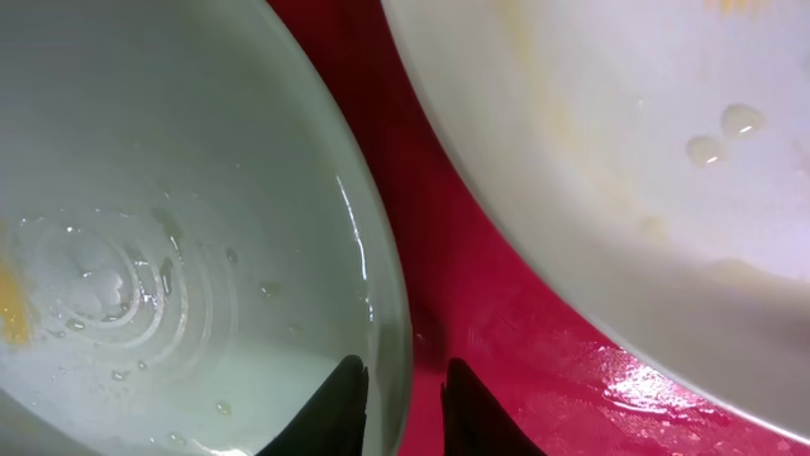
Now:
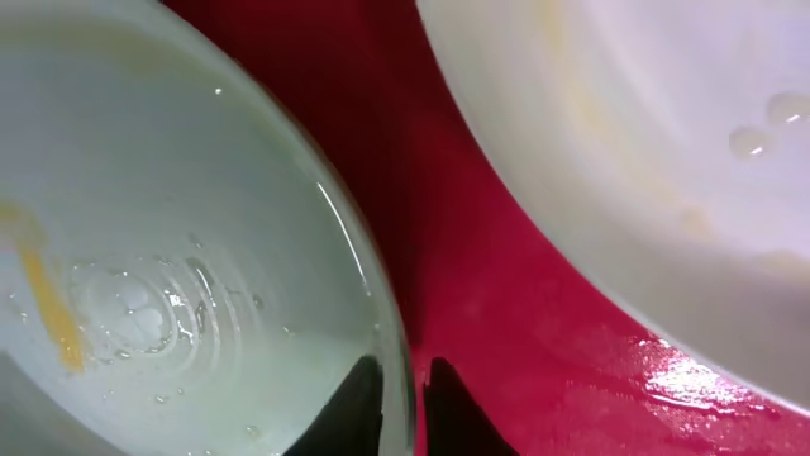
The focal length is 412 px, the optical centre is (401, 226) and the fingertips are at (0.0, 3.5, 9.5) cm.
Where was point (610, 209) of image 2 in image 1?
[572, 215]
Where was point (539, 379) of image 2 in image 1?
[502, 385]
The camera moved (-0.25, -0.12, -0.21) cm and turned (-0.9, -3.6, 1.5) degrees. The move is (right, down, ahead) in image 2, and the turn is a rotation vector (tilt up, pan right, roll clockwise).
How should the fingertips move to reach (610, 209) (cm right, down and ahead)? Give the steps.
In image 1: (572, 215)
Lens distortion: small
Corrected for the turn = (572, 215) rotated by (0.9, 3.6, -1.5) degrees = (603, 203)
Parallax in x = 603 - 610 = -7 px, too small to triangulate
Depth: about 7.8 cm
Right of the camera = (x - centre x) * depth / focal length = (610 - 401) * 7.8 / 412 = 4.0 cm
Down from the camera = (y - centre y) * depth / focal length = (209 - 226) * 7.8 / 412 = -0.3 cm
Offset = (right, down, depth) - fingertips = (4.0, -0.3, 7.8) - (0.0, 3.5, 9.5) = (4.0, -3.8, -1.7) cm
Between the fingers? no
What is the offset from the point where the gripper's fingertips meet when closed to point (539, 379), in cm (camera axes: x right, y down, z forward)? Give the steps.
In image 1: (502, 385)
Lens distortion: small
Corrected for the turn = (502, 385) rotated by (0.9, 3.6, -1.5) degrees = (533, 377)
Parallax in x = 533 - 539 = -6 px, too small to triangulate
Depth: about 10.2 cm
Right of the camera = (x - centre x) * depth / focal length = (539 - 401) * 10.2 / 412 = 3.4 cm
Down from the camera = (y - centre y) * depth / focal length = (379 - 226) * 10.2 / 412 = 3.8 cm
Offset = (right, down, depth) - fingertips = (3.4, 3.8, 10.2) - (0.0, 3.5, 9.5) = (3.4, 0.3, 0.7) cm
Between the fingers? maybe
